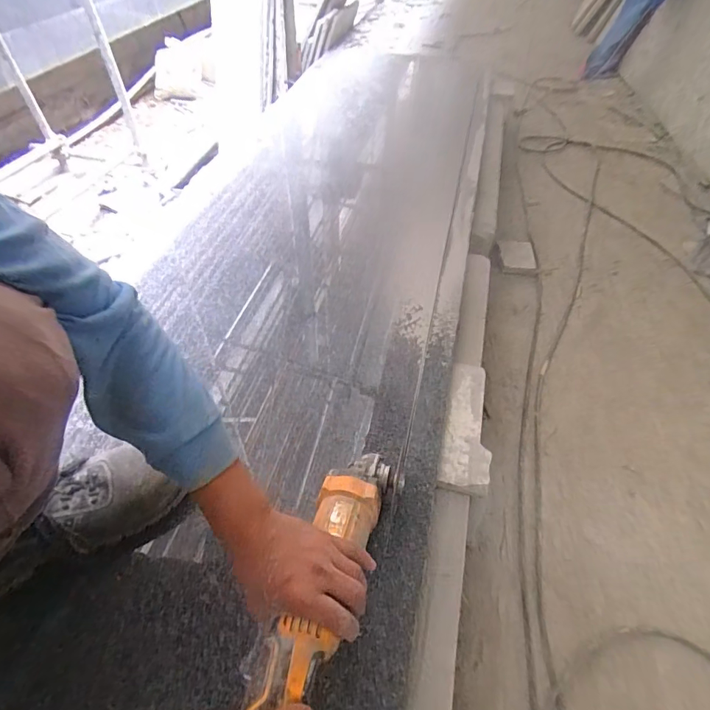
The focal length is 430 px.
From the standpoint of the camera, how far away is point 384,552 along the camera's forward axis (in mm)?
541

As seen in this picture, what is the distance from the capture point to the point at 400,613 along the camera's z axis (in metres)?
0.497

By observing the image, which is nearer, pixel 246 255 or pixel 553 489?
pixel 553 489

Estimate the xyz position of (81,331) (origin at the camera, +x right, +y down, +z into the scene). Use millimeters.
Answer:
(-194, -16, 303)

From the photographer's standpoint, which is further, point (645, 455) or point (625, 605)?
point (645, 455)

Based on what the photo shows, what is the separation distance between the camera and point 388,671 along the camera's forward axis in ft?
1.518

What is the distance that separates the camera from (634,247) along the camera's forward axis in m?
1.352

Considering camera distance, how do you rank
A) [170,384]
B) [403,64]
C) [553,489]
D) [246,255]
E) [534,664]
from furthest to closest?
[403,64] → [246,255] → [553,489] → [534,664] → [170,384]

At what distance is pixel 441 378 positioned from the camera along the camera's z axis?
2.395 ft

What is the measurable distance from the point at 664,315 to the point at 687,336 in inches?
3.18

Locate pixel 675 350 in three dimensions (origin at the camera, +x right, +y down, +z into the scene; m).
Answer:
(0.802, -0.012, 1.068)

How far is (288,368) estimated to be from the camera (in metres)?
0.738

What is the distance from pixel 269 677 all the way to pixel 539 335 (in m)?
0.950

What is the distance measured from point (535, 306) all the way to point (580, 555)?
628mm

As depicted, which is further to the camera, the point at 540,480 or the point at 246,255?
the point at 246,255

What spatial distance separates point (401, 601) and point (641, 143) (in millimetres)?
2193

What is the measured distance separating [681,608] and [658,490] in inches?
7.84

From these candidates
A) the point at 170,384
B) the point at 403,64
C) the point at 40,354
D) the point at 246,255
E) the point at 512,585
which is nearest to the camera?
the point at 40,354

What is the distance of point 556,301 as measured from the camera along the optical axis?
1147 millimetres

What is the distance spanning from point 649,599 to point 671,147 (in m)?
1.910

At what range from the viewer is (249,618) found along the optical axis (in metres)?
0.497

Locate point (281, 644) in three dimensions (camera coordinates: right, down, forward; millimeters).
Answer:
(-63, 247, 365)

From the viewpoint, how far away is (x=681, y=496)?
0.795m
